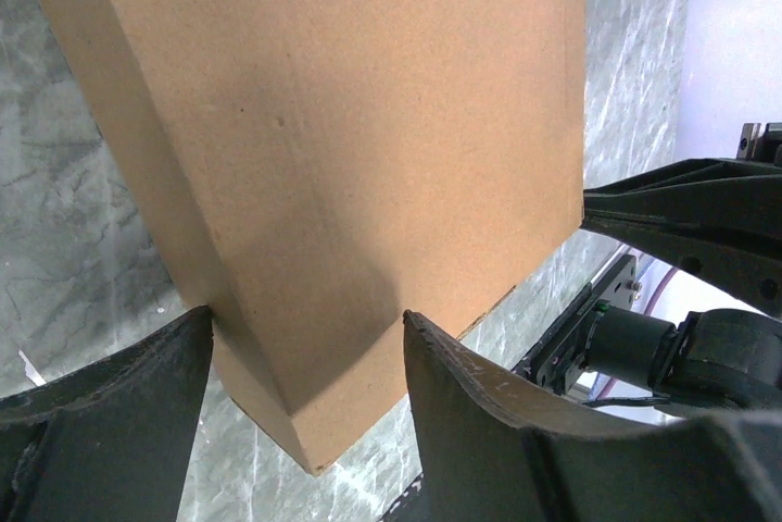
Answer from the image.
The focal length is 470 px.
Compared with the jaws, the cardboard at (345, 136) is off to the right.
